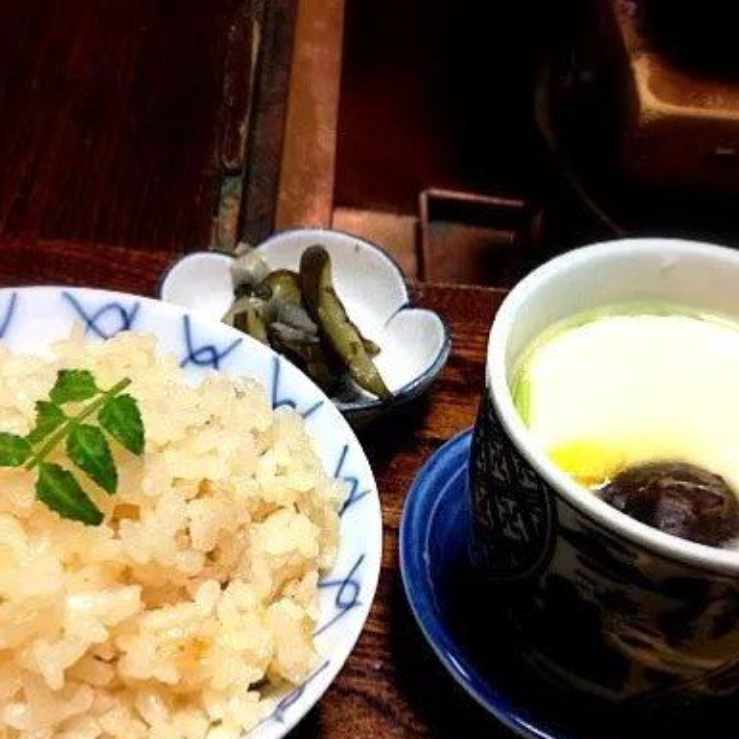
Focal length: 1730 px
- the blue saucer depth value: 341 mm.
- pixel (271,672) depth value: 326 mm.
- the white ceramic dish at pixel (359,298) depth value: 486 mm.
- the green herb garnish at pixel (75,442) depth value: 323 mm.
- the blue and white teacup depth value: 302 mm.
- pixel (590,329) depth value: 353 mm.
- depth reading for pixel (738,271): 353 mm.
